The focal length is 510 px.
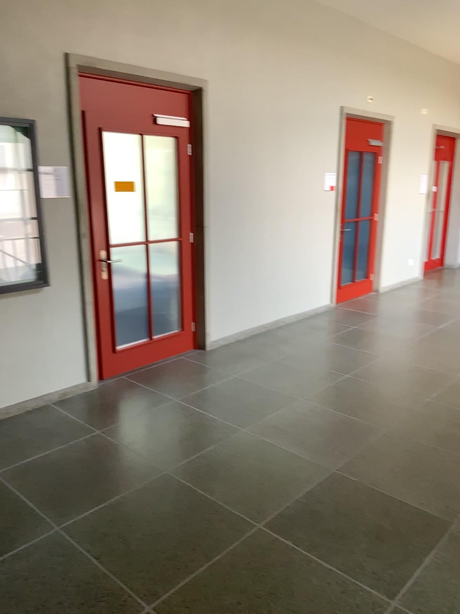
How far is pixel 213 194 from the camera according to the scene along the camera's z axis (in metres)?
4.81

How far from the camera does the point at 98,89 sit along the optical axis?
379cm

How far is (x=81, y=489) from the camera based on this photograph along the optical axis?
8.96 ft

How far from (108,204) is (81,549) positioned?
2.58 m

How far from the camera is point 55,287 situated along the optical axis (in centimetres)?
375

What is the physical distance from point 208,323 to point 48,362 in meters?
1.66

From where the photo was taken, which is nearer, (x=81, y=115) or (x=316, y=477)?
(x=316, y=477)

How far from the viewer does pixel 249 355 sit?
4.86 m

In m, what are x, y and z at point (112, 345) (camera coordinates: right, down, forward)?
(-0.98, 0.38, 4.30)

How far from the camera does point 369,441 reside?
10.7ft

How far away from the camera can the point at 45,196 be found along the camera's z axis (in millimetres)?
3576

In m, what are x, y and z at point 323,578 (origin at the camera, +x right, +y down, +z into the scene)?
(0.40, 1.16, 2.14)

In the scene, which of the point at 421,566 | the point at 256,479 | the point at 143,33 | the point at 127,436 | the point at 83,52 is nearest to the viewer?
the point at 421,566

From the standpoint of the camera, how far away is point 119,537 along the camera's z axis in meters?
2.37

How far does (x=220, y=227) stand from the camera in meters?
4.93

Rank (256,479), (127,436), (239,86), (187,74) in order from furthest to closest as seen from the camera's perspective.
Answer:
1. (239,86)
2. (187,74)
3. (127,436)
4. (256,479)

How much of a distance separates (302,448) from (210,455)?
0.57m

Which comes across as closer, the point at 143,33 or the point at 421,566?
the point at 421,566

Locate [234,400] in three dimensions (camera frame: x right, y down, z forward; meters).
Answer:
(0.04, 0.76, 3.87)

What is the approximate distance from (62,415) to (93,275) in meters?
1.06

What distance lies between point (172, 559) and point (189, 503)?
40 cm

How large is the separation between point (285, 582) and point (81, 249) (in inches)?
106

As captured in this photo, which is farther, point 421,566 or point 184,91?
point 184,91
